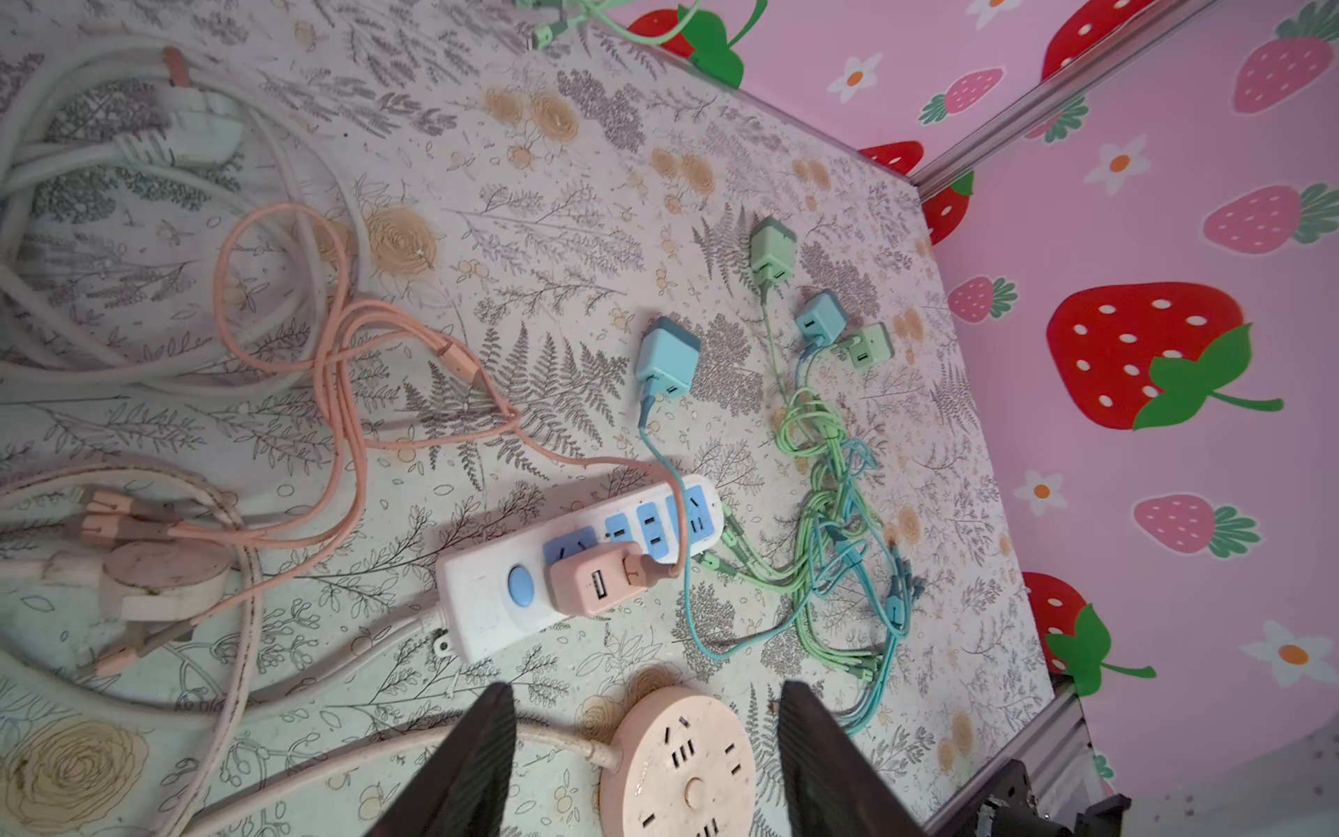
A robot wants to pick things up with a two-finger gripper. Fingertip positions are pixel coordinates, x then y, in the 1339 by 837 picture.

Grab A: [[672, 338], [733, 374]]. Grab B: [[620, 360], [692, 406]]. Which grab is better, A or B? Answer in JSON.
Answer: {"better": "B", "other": "finger_hits_object"}

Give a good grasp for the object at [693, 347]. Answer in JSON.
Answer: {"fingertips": [[623, 371], [687, 407]]}

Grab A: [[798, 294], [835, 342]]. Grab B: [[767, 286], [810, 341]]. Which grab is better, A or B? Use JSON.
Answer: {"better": "A", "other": "finger_hits_object"}

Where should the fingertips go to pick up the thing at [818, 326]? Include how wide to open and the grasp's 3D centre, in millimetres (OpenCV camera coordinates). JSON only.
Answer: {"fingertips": [[811, 290], [812, 369]], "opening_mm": 89, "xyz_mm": [169, -107, 488]}

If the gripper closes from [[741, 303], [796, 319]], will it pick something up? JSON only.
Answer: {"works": false, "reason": "off_balance"}

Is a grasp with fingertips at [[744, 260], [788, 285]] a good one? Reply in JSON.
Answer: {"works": true}

